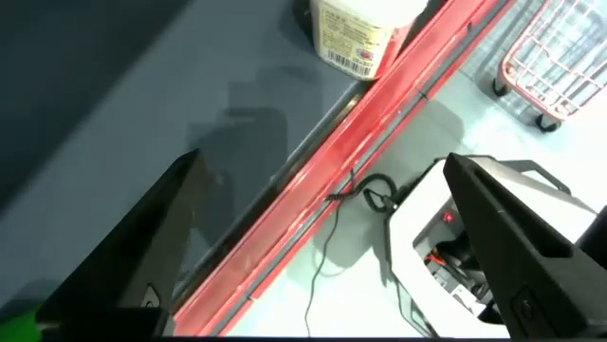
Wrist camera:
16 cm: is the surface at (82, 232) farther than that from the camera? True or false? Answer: True
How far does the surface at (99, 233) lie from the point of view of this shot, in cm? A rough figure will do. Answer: 21 cm
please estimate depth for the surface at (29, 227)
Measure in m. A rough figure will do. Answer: 0.22 m
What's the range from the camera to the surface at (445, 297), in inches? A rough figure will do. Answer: 33 in
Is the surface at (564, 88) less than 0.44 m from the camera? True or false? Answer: False
